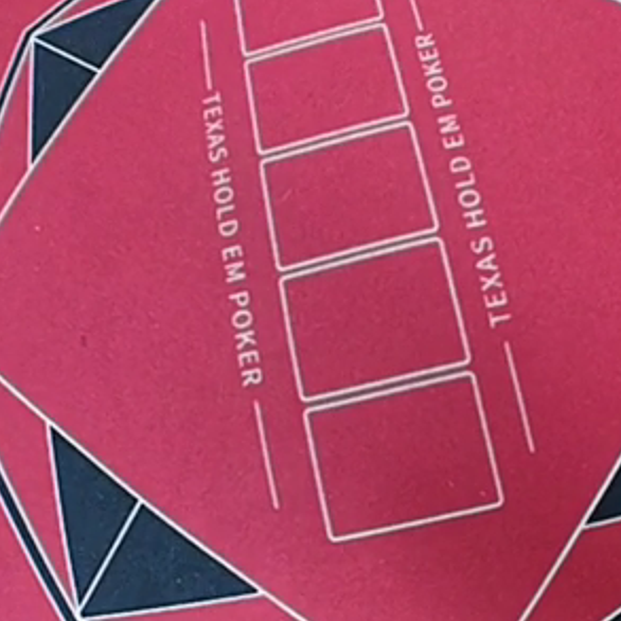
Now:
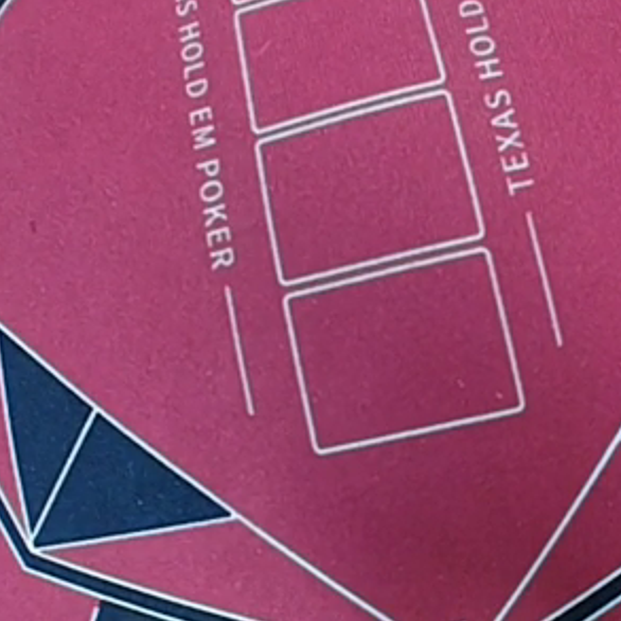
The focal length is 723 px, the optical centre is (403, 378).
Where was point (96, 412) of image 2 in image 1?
[141, 503]
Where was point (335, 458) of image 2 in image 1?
[347, 545]
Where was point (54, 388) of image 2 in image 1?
[102, 481]
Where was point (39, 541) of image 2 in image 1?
[85, 612]
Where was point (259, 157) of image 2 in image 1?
[282, 292]
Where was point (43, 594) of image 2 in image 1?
out of view
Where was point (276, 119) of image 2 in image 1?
[297, 259]
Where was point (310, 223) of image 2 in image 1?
[326, 349]
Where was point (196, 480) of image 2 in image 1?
[228, 562]
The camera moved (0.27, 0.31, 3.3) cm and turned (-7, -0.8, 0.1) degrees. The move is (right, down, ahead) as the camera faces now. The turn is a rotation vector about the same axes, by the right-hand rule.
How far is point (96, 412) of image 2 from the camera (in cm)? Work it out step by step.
Same point in image 1: (141, 503)
Lens distortion: too large to triangulate
Depth ≈ 16.1 cm
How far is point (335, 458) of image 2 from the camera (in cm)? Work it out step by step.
Same point in image 1: (347, 545)
Lens distortion: small
With the camera's turn undone = (347, 545) rotated by (7, 0.8, -0.1) degrees = (358, 454)
Shift in x = 358 − 335 = 23 px
Pixels from centre = 358 − 403 = -45 px
Depth = (focal length × move right − pixels from centre × move ahead) / shift = (723 × 0.27 − (-45) × 3.3) / 23 = (195.21 − (-148.5)) / 23 = 343.71 / 23 = 14.9 cm
